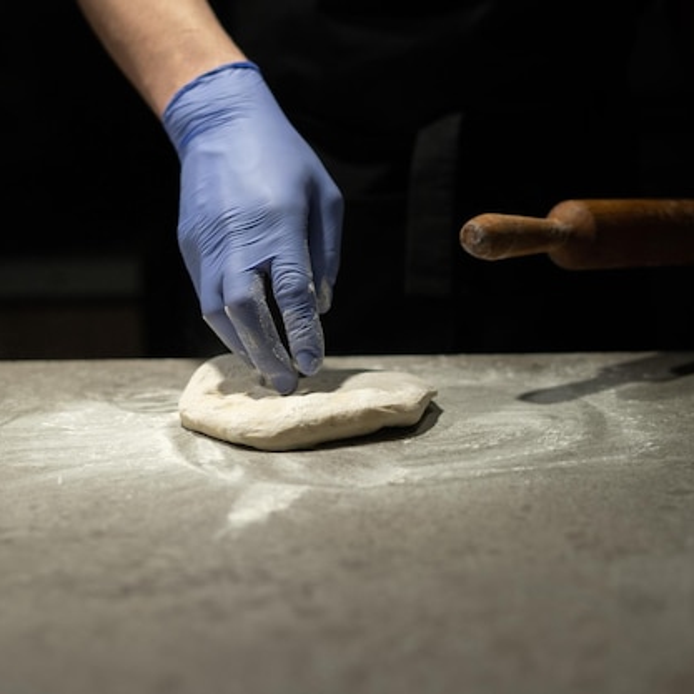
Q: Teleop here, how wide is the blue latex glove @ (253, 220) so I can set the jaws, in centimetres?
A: Just about 11.5 centimetres.
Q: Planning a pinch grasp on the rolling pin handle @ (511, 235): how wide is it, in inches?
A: The rolling pin handle @ (511, 235): about 1.1 inches.
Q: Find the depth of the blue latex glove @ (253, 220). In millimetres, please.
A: Looks like 1019 millimetres.
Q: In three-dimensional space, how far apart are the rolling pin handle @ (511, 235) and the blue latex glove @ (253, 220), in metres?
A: Best guess: 0.177 metres.
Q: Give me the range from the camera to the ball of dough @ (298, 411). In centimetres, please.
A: Close to 94.6 centimetres.
